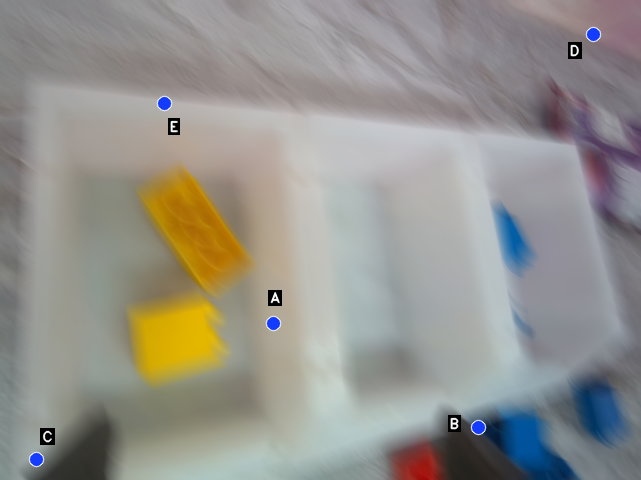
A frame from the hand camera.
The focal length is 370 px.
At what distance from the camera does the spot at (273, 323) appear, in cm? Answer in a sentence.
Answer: The spot at (273, 323) is at a depth of 20.4 cm.
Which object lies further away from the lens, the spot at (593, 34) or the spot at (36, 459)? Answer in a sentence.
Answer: Of the spot at (593, 34) and the spot at (36, 459), the one farther from the camera is the spot at (593, 34).
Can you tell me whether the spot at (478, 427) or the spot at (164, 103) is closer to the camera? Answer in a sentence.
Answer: Of the two, the spot at (478, 427) and the spot at (164, 103), the one nearest the camera is the spot at (164, 103).
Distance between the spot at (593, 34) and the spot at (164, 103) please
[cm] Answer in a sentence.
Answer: A straight line from the spot at (593, 34) to the spot at (164, 103) would be 63.7 cm long.
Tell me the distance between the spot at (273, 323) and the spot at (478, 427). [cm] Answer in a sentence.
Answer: The vector from the spot at (273, 323) to the spot at (478, 427) has a length of 20.4 cm.
